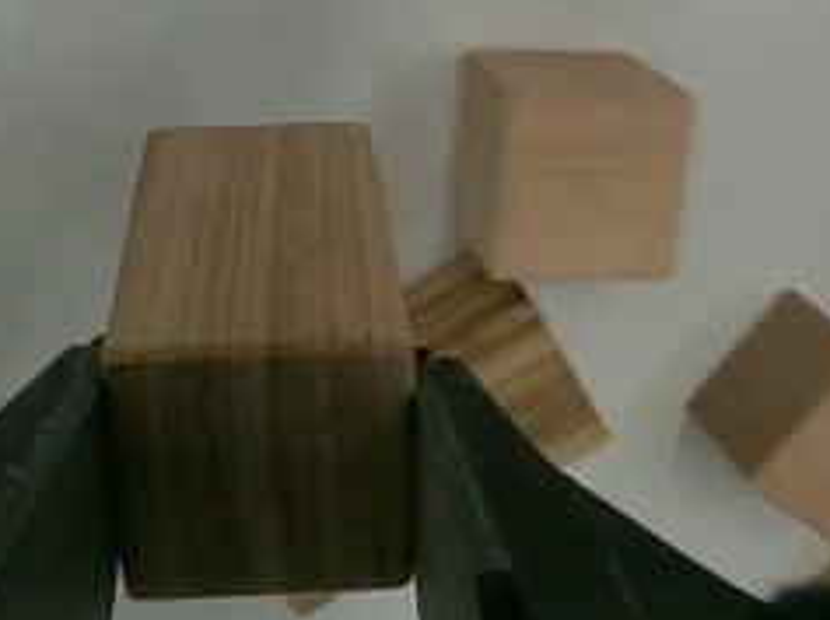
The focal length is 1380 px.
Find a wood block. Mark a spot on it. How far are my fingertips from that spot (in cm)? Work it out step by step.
Where the fingertips would meet: at (266, 383), depth ≈ 14.9 cm
Wood block: at (257, 334), depth ≈ 13.4 cm
Forward = object depth - fingertip depth = 13.4 - 14.9 = -1.5 cm
Right of the fingertips ≈ 0.0 cm
Down from the fingertips ≈ -0.7 cm
Straight-line distance = sqrt(forward^2 + right^2 + down^2) = sqrt((-1.5)^2 + 0.0^2 + (-0.7)^2) = 1.7 cm
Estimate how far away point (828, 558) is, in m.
0.270
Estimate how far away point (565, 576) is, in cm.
8.4
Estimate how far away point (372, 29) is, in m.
0.224
